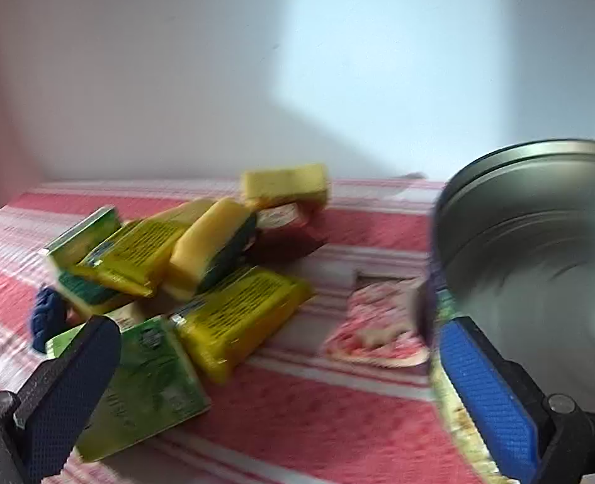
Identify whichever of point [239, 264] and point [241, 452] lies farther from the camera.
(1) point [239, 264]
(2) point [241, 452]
(1)

